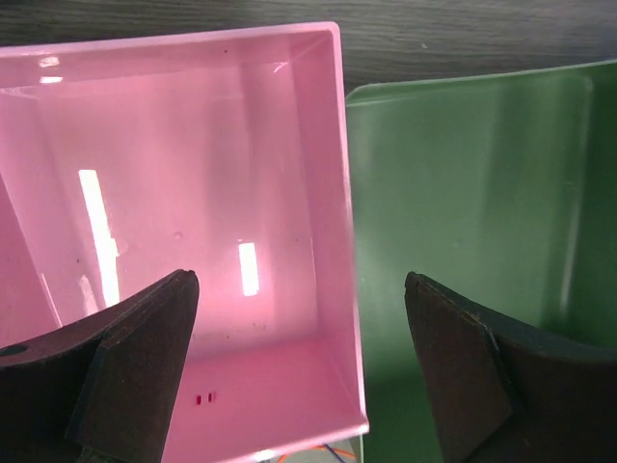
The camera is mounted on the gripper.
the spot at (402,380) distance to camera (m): 0.262
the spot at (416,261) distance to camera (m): 0.239
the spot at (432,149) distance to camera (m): 0.218
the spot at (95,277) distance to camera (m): 0.200
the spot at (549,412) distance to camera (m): 0.062
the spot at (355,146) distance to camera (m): 0.208
